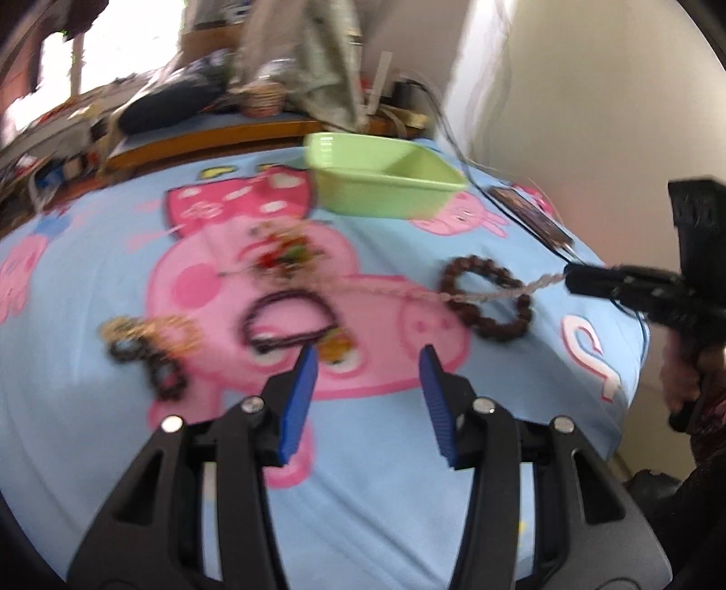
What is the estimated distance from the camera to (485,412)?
7.1 cm

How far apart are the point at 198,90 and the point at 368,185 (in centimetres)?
51.6

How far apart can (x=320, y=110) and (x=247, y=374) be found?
0.50m

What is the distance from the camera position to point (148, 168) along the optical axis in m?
0.33

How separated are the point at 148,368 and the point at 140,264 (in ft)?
0.36

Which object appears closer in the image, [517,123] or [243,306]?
[243,306]

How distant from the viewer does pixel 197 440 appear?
0.204ft

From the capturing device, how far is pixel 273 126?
0.42 metres

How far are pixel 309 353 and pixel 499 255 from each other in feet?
0.82

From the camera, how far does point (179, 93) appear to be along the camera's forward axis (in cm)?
36.3

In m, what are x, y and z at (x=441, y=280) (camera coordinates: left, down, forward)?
(-0.060, -0.005, 0.222)

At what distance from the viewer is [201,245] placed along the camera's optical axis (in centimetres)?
21.1

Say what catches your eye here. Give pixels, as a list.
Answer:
- thin dark bracelet (290,319)
- wall (590,90)
- chain (389,291)

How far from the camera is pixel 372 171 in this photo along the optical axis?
38.1cm

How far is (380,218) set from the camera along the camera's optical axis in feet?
0.94

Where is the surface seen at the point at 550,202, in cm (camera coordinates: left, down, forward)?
(-41.2, -19.0, 51.1)

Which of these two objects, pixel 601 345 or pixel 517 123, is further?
pixel 517 123

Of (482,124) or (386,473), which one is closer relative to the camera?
(386,473)
